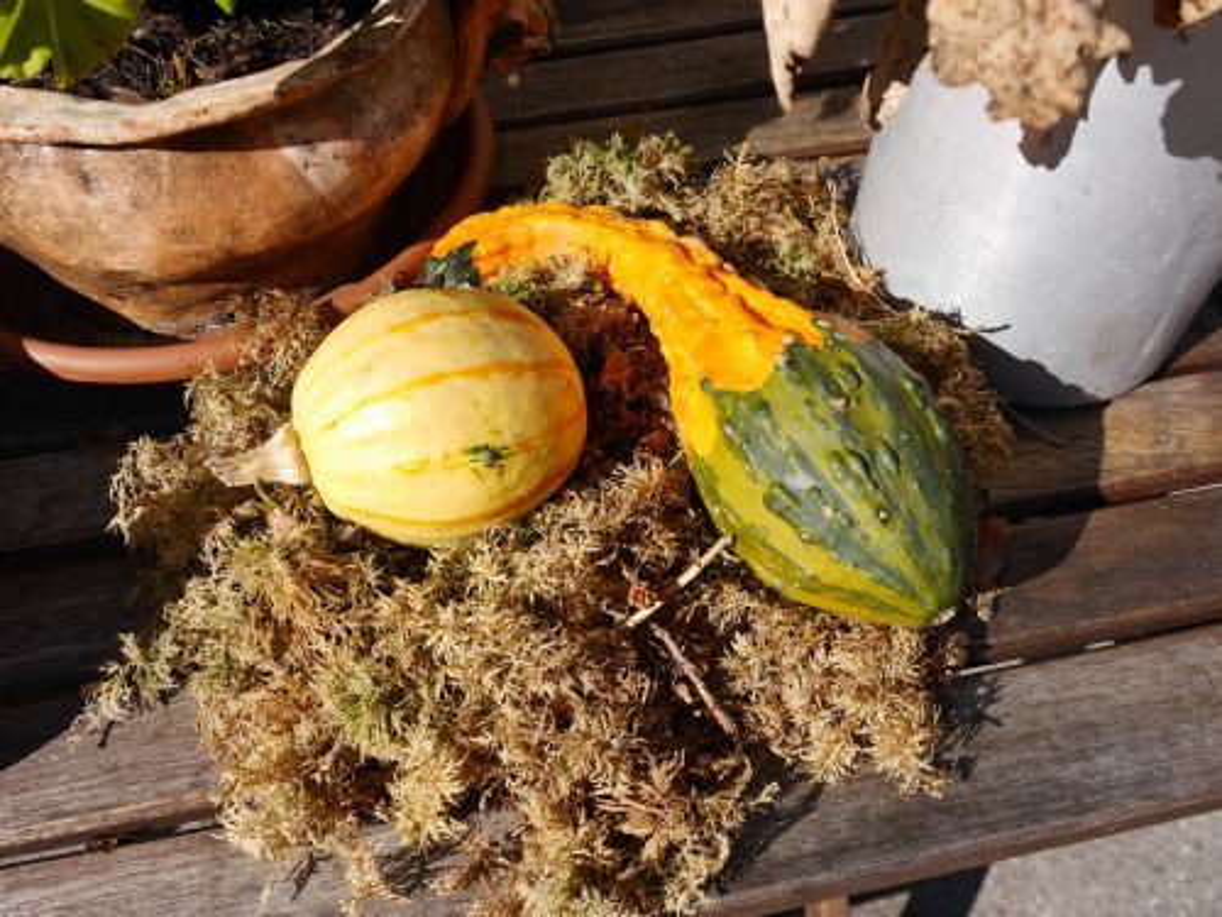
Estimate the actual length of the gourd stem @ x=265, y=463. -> Maybe 27 mm.
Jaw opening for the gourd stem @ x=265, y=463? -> Around 11 mm across.
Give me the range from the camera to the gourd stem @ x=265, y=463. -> That's 534 mm.
